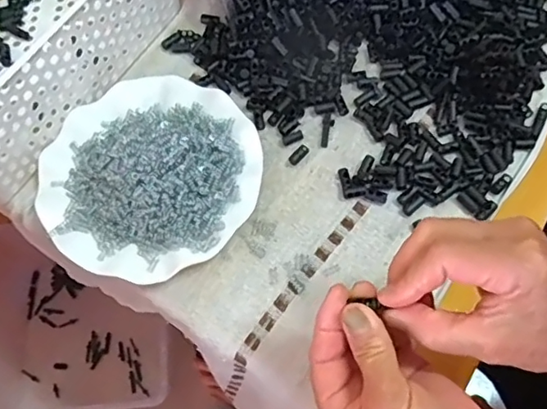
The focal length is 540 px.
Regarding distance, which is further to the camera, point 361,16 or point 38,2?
point 38,2

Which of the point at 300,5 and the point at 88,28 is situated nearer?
the point at 88,28

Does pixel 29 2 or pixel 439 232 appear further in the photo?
pixel 29 2

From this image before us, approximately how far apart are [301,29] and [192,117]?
0.13 metres

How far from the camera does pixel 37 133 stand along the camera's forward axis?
463 mm

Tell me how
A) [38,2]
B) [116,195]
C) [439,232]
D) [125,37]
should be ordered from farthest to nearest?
1. [38,2]
2. [125,37]
3. [116,195]
4. [439,232]

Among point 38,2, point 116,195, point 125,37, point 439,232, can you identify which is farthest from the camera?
point 38,2

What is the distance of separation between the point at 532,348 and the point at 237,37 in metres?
0.36

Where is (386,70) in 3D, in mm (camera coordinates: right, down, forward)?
(105, -124, 500)

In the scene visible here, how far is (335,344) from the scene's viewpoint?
31.8cm

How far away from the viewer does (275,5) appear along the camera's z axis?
1.608 feet

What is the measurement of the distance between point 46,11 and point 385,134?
0.37m

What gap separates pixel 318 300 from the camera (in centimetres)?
41.4

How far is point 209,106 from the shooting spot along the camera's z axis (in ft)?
1.56

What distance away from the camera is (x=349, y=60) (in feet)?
1.66

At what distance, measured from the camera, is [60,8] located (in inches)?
22.16

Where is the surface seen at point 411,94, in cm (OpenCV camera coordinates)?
(12.3, -9.8, 48.4)

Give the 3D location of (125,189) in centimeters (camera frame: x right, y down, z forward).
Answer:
(-11.6, -1.2, 42.5)

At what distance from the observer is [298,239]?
1.436 ft

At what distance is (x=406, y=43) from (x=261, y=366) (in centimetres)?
31.5

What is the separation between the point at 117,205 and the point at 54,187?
6.6 cm

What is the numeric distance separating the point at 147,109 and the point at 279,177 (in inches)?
5.38

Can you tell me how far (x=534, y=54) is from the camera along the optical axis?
0.49m
